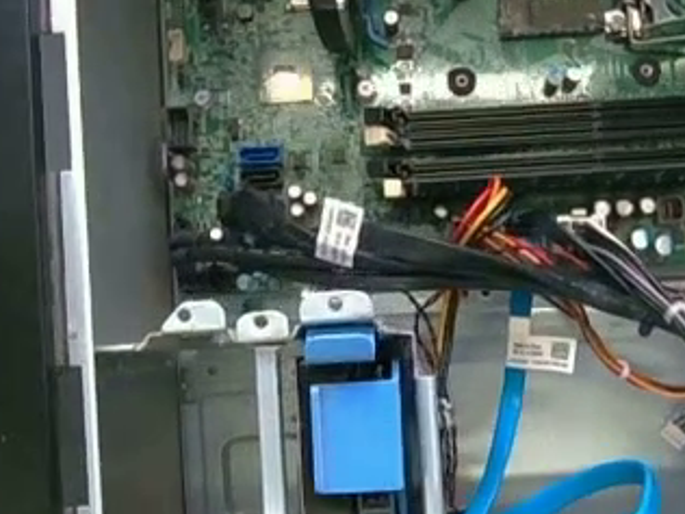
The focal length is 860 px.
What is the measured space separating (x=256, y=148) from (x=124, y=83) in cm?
6.2

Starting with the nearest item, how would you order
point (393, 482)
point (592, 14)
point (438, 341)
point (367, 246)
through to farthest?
point (393, 482) → point (367, 246) → point (438, 341) → point (592, 14)

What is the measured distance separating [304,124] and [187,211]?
0.193 feet

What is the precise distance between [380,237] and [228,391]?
0.404 feet

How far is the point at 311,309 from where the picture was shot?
8.12 inches

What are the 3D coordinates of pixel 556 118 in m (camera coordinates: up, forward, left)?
(0.055, 0.340, -0.085)

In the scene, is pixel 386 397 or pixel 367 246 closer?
pixel 386 397

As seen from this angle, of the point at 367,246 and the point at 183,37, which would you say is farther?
the point at 183,37

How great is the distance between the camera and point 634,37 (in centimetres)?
34.5

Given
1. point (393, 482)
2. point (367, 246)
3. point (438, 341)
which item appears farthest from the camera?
point (438, 341)

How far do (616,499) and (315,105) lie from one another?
0.677ft

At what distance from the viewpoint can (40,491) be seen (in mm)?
192

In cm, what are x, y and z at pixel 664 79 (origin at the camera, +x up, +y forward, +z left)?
(7.3, 34.6, -13.1)

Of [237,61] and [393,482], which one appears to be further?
[237,61]

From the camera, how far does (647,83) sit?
346 mm

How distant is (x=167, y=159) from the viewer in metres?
0.347

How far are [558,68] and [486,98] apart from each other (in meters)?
0.031

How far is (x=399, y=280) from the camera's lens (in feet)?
0.924

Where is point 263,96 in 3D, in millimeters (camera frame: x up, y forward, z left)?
(65, 359, 31)

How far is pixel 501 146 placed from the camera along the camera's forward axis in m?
0.339

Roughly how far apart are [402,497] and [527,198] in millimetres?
165

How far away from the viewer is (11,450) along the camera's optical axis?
0.193m

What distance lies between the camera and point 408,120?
1.127ft
